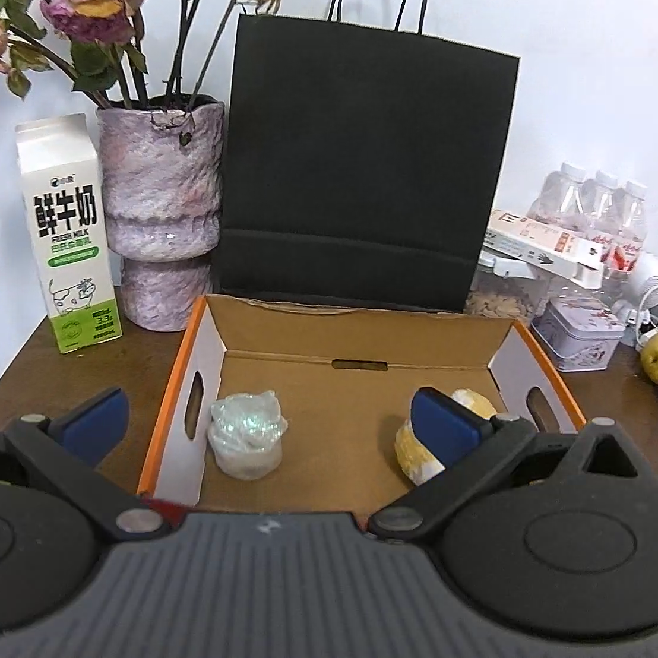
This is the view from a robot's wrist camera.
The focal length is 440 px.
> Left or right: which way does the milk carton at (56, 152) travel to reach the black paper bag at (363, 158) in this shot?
right
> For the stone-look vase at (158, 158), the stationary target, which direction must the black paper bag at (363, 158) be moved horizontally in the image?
left
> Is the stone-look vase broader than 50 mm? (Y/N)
Y
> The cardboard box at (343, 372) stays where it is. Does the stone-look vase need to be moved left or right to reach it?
right
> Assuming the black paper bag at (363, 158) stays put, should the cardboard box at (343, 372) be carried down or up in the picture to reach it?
up
